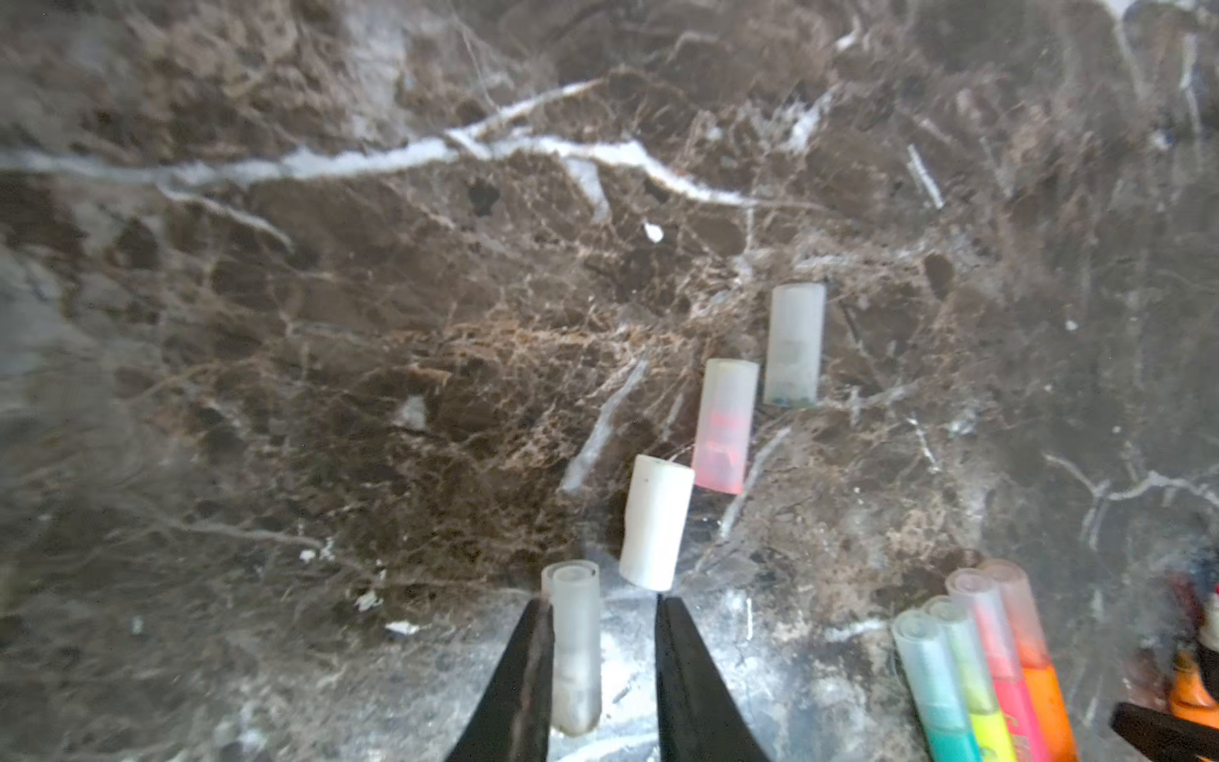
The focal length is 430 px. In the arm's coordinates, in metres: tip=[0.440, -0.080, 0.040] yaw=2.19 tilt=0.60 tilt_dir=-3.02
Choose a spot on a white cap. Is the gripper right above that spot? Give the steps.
White cap: pixel (662, 482)
Where the gripper would land: (586, 594)
Error right in the picture ≈ 0.020 m
Error up in the picture ≈ 0.025 m
Picture right, in the arm's axes = (cos(yaw), sin(yaw)) = (cos(2.19), sin(2.19)) = (-0.580, 0.814)
Picture up, in the arm's axes = (-sin(yaw), cos(yaw)) = (-0.814, -0.580)
Move = error right · picture right + error up · picture up = 0.020 · (-0.580, 0.814) + 0.025 · (-0.814, -0.580) = (-0.032, 0.002) m
Target = tip + move = (0.440, -0.080) + (-0.032, 0.002) = (0.408, -0.078) m
Length of the move = √((-0.032)² + 0.002²) = 0.032 m
Lined up (within 0.02 m)? 0.032 ≥ 0.02, so no
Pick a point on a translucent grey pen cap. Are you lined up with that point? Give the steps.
Translucent grey pen cap: pixel (797, 300)
Where the gripper would land: (586, 594)
Error right in the picture ≈ 0.068 m
Error up in the picture ≈ 0.076 m
Picture right, in the arm's axes = (cos(yaw), sin(yaw)) = (cos(2.19), sin(2.19)) = (-0.580, 0.814)
Picture up, in the arm's axes = (-sin(yaw), cos(yaw)) = (-0.814, -0.580)
Move = error right · picture right + error up · picture up = 0.068 · (-0.580, 0.814) + 0.076 · (-0.814, -0.580) = (-0.101, 0.011) m
Target = tip + move = (0.440, -0.080) + (-0.101, 0.011) = (0.339, -0.069) m
Length of the move = √((-0.101)² + 0.011²) = 0.102 m
Lined up (within 0.02 m)? 0.102 ≥ 0.02, so no
